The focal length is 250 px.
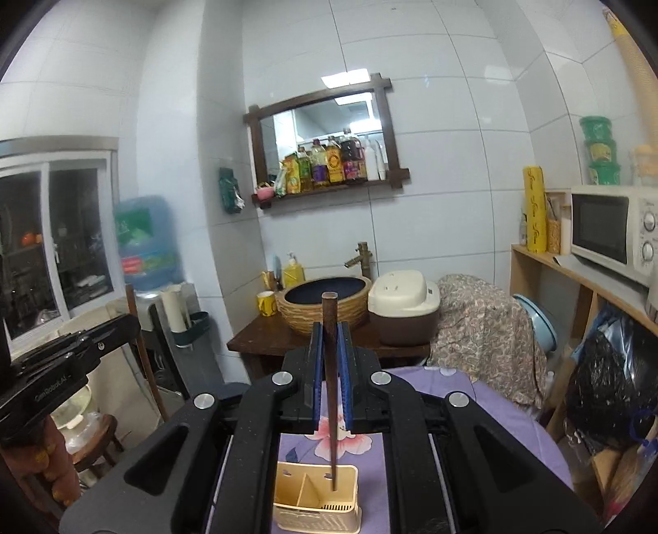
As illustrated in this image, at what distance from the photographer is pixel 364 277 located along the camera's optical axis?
114.1 centimetres

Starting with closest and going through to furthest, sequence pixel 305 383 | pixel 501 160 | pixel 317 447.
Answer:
pixel 305 383
pixel 317 447
pixel 501 160

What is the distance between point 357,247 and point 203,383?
0.957m

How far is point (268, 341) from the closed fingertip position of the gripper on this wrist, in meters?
0.890

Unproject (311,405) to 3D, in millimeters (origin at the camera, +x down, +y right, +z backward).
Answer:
(42, -6, -68)

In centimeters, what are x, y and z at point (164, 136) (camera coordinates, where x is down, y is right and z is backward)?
(-59.9, -76.8, -87.9)

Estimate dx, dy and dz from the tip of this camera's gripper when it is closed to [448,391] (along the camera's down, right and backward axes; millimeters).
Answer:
(259, 278, -365)

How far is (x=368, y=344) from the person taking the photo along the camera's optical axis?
2.689 feet

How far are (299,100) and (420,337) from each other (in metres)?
1.165

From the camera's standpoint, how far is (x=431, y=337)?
2.467 feet

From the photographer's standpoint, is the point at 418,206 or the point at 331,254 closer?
the point at 418,206

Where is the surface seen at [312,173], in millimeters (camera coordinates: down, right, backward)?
(-419, -80, -1102)

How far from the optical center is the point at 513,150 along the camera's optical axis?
0.886 m

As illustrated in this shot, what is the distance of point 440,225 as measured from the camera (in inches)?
42.59

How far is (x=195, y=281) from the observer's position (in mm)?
1004

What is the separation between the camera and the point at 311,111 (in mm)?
1097

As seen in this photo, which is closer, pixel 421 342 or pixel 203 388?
pixel 421 342

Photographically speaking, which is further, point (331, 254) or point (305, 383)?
point (331, 254)

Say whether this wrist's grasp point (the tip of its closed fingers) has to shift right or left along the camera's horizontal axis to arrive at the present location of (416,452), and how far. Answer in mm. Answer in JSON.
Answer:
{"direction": "right", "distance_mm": 19}

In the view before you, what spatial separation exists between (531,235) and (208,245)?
1.341 metres

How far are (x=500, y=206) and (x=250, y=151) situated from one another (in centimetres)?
130.9

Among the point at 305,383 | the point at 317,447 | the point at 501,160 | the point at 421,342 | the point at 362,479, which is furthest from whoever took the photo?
the point at 501,160

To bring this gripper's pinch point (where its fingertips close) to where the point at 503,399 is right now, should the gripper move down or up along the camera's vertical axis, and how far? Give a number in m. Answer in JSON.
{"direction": "down", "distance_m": 0.268}

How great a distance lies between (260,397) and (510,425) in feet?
1.817

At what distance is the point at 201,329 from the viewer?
911mm

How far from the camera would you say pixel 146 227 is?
0.795 m

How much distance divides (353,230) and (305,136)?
0.533 meters
